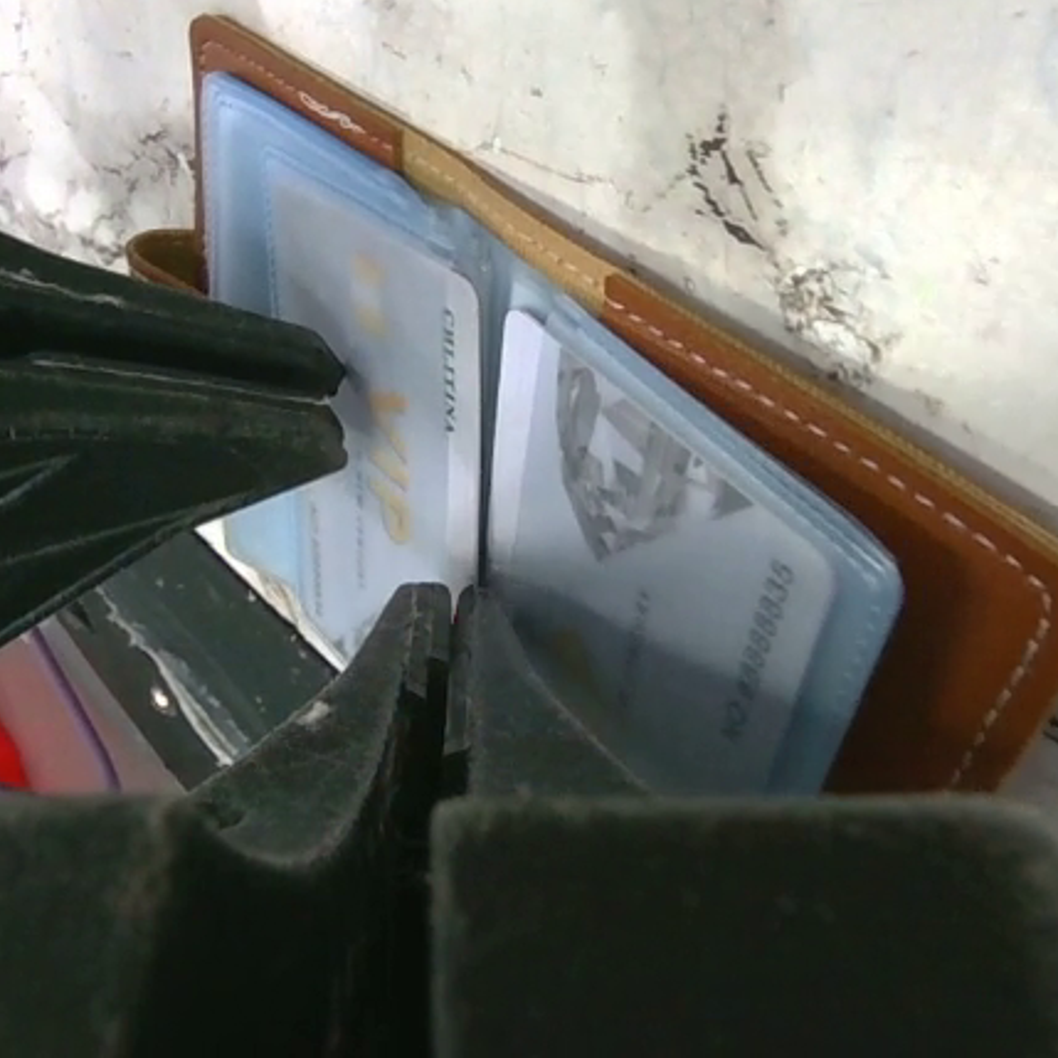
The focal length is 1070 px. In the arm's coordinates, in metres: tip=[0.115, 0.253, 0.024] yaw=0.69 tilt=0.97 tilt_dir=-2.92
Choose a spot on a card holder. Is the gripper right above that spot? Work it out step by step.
Card holder: at (1007, 600)
Spot straight below the gripper: (527, 576)
Offset right in the image ≈ 0.068 m
Offset up in the image ≈ 0.034 m, ignoring height (the point only appears below the landing spot because of the viewpoint)
Image right, in the arm's axes = (cos(yaw), sin(yaw)) = (cos(0.69), sin(0.69)) = (0.771, 0.637)
Image up, in the arm's axes = (-sin(yaw), cos(yaw)) = (-0.637, 0.771)
Move = offset right × image right + offset up × image up = 0.068 × (0.771, 0.637) + 0.034 × (-0.637, 0.771) = (0.031, 0.070) m
New position = tip + move = (0.115, 0.253) + (0.031, 0.070) = (0.146, 0.323) m
Distance to move = √(0.031² + 0.070²) = 0.077 m
Lined up (within 0.02 m)? 0.077 ≥ 0.02, so no
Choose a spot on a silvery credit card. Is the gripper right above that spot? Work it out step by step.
Silvery credit card: at (701, 600)
Spot straight below the gripper: (527, 576)
Offset right in the image ≈ 0.039 m
Offset up in the image ≈ 0.021 m, ignoring height (the point only appears below the landing spot because of the viewpoint)
Image right, in the arm's axes = (cos(yaw), sin(yaw)) = (cos(0.69), sin(0.69)) = (0.771, 0.637)
Image up, in the arm's axes = (-sin(yaw), cos(yaw)) = (-0.637, 0.771)
Move = offset right × image right + offset up × image up = 0.039 × (0.771, 0.637) + 0.021 × (-0.637, 0.771) = (0.017, 0.041) m
New position = tip + move = (0.115, 0.253) + (0.017, 0.041) = (0.132, 0.294) m
Distance to move = √(0.017² + 0.041²) = 0.044 m
Lined up (within 0.02 m)? 0.044 ≥ 0.02, so no
